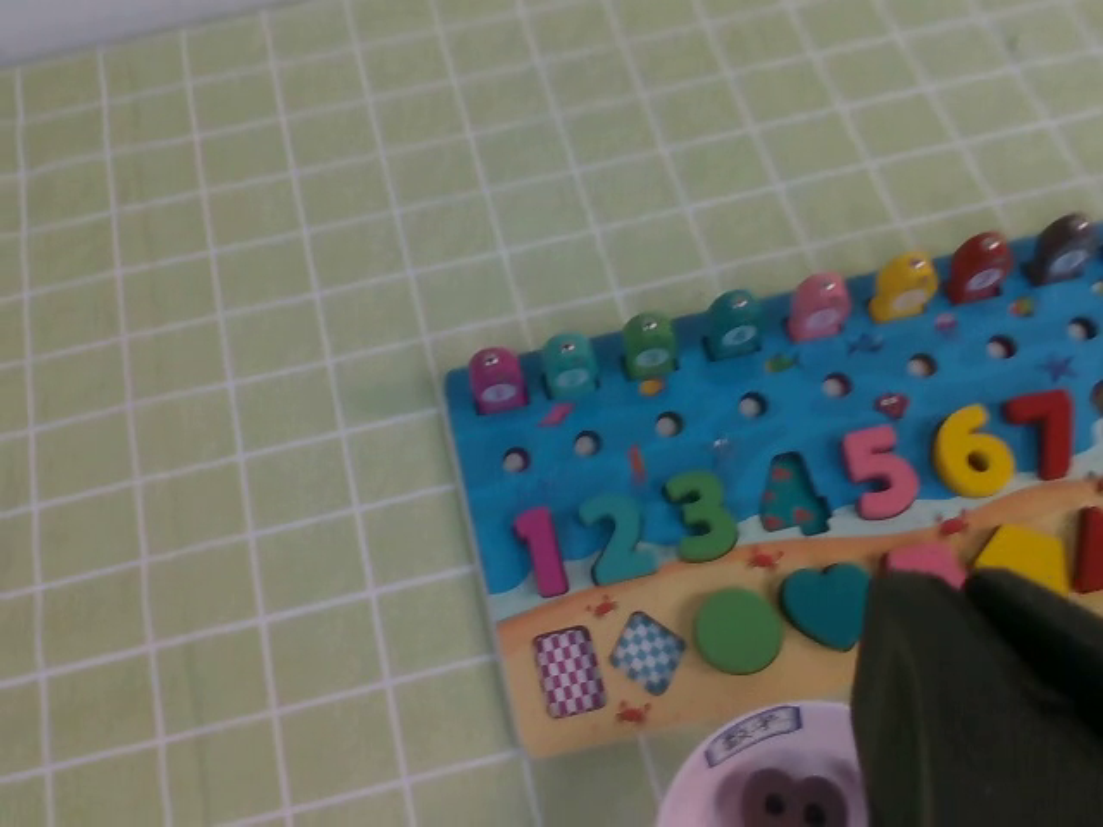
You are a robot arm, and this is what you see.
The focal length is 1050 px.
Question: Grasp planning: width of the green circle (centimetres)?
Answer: 3.7 centimeters

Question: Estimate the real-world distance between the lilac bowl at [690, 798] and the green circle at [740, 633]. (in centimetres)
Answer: 7.5 centimeters

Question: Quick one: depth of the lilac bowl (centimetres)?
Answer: 38.9 centimeters

